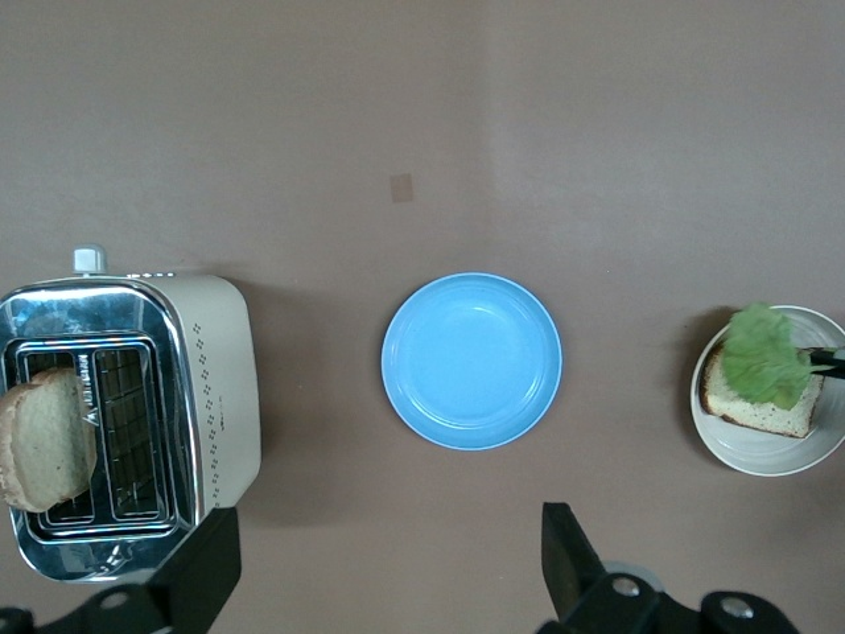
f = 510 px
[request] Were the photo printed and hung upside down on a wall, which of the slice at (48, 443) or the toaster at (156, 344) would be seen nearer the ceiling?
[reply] the slice
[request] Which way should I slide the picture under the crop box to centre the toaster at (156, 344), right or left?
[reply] right
